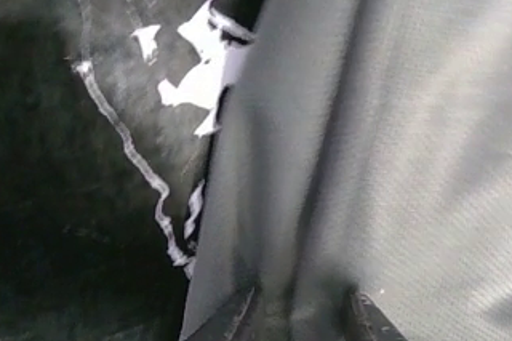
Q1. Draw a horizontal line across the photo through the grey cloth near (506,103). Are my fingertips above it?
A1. no

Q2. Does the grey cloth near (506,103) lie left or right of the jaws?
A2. right

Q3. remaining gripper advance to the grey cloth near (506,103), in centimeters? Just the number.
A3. 5.5

